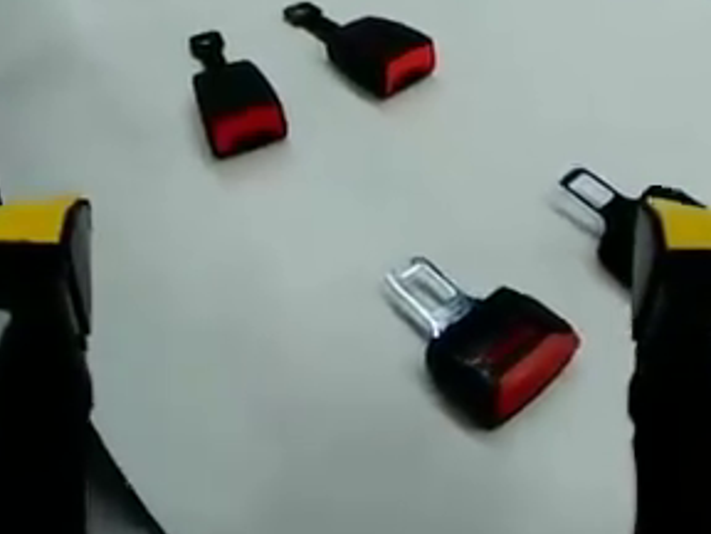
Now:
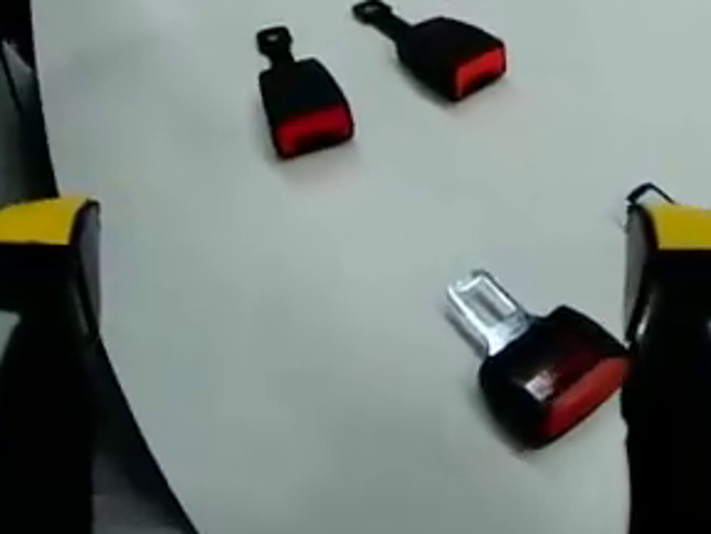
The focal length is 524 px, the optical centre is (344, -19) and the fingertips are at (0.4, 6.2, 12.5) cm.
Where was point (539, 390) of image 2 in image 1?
[485, 369]
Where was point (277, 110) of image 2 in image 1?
[212, 111]
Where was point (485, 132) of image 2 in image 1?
[415, 126]
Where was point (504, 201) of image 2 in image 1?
[437, 191]
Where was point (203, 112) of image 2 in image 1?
[138, 115]
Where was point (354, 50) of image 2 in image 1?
[285, 52]
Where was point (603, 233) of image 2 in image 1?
[539, 220]
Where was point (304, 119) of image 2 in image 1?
[239, 119]
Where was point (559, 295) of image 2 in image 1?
[497, 278]
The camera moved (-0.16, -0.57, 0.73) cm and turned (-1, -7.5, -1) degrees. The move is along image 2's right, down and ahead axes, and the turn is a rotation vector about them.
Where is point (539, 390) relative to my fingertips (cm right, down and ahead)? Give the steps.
Same point in image 1: (485, 369)
Lens distortion: too large to triangulate
Estimated depth ≈ 12.9 cm
Right of the camera ≈ 6.6 cm
Down from the camera ≈ 14.0 cm
Offset = (right, down, depth) - fingertips = (6.6, 14.0, 12.9) - (0.4, 6.2, 12.5) = (6.2, 7.8, 0.4) cm
If I closed now, would that point be between the fingertips? no
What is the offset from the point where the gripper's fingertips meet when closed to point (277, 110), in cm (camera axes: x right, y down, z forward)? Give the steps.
Same point in image 1: (212, 111)
Lens distortion: too large to triangulate
Estimated depth ≈ 29.2 cm
Right of the camera = (x - centre x) * depth / focal length = (277 - 344) * 29.2 / 524 = -3.7 cm
Down from the camera = (y - centre y) * depth / focal length = (110 - (-19)) * 29.2 / 524 = 7.2 cm
Offset = (right, down, depth) - fingertips = (-3.7, 7.2, 29.2) - (0.4, 6.2, 12.5) = (-4.1, 1.0, 16.7) cm
If I closed now, would that point be between the fingertips? no
